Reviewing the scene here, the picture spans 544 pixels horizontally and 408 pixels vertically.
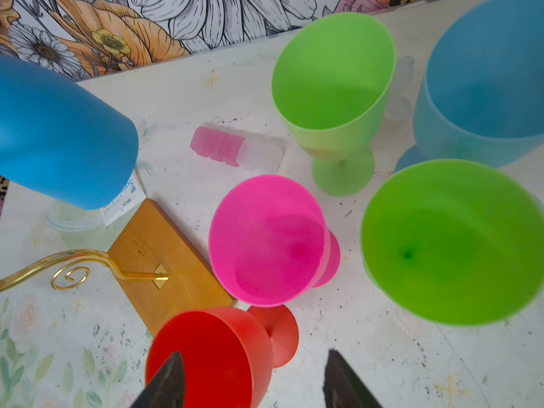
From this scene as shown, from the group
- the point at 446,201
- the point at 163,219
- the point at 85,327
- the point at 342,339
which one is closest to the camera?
the point at 446,201

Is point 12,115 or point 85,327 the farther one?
point 85,327

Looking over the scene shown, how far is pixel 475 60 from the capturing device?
0.193 m

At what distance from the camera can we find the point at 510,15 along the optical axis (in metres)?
0.167

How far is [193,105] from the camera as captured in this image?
432 millimetres

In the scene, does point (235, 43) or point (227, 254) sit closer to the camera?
point (227, 254)

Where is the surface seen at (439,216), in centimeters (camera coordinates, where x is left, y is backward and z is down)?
(-12.2, -19.8, 0.9)

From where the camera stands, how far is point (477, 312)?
14.0cm

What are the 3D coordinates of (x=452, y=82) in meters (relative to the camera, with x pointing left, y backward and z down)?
(-0.130, -0.202, -0.082)

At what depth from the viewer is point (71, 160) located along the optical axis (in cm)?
16.5

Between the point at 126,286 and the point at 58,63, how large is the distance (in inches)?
19.82

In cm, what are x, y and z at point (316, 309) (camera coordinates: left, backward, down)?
(-5.1, -30.7, 11.8)

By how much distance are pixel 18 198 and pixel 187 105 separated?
45.5cm

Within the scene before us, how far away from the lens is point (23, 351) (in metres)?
0.437

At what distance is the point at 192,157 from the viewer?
41.0 cm

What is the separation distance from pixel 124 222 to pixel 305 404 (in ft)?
1.208

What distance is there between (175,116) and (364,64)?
13.04 inches

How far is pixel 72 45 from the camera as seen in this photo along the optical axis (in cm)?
49.5

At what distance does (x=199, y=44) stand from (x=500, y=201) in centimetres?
48.8

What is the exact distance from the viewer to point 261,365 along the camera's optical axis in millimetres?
174

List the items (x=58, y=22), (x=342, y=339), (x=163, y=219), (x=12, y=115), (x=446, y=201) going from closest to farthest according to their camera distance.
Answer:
(x=12, y=115)
(x=446, y=201)
(x=342, y=339)
(x=163, y=219)
(x=58, y=22)

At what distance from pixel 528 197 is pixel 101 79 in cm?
66.4
